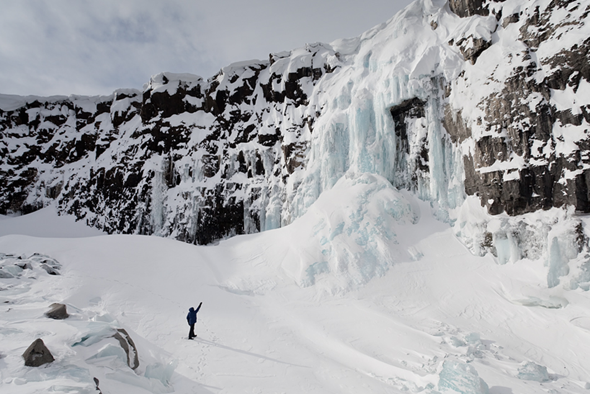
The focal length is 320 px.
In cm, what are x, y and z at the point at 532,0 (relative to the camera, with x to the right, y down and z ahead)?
(1227, -1015, 1625)

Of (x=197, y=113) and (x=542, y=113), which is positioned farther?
(x=197, y=113)

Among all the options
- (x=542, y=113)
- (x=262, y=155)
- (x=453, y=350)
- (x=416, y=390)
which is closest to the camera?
(x=416, y=390)

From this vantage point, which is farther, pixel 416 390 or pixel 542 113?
pixel 542 113

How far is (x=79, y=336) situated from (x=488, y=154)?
1745 centimetres

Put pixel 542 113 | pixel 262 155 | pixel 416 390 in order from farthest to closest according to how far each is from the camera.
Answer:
pixel 262 155 → pixel 542 113 → pixel 416 390

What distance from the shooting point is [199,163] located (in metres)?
31.9

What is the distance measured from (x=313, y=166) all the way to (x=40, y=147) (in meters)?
39.0

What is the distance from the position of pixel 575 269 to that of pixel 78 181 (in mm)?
45372

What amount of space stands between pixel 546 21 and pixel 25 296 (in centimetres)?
2459

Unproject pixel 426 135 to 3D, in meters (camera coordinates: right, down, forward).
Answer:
(8.21, -3.80, 19.86)

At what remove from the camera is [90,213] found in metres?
37.2

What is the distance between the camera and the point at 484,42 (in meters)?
17.8

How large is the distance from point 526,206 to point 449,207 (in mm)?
4019

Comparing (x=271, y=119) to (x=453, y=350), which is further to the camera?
(x=271, y=119)

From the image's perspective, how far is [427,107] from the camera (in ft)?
64.7

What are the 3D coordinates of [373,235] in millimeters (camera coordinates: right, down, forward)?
(4206, 2029, 17102)

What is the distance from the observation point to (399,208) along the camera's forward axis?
18197 mm

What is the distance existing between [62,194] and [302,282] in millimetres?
36943

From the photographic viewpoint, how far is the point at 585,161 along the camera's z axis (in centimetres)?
1257

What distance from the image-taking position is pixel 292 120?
27.6 m

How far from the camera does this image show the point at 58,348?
6.02 metres

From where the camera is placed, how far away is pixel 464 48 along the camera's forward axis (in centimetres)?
1879
